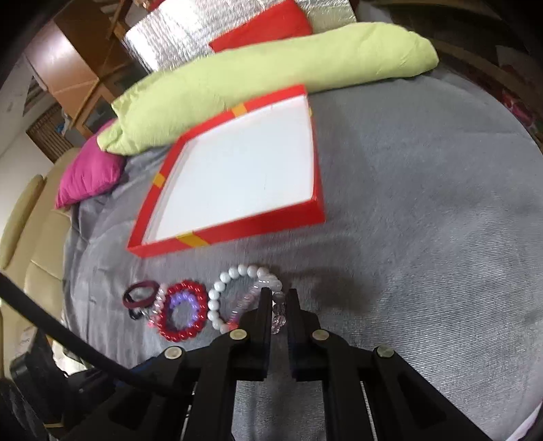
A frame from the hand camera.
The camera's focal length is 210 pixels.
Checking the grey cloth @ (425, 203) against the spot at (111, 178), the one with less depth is the grey cloth @ (425, 203).
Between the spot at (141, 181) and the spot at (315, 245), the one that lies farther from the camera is the spot at (141, 181).
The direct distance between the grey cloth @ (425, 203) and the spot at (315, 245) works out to 10.1 cm.
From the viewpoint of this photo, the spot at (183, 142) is 39.3 cm away.
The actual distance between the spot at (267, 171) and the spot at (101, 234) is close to 52.2 cm.
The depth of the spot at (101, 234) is 44.5 cm.
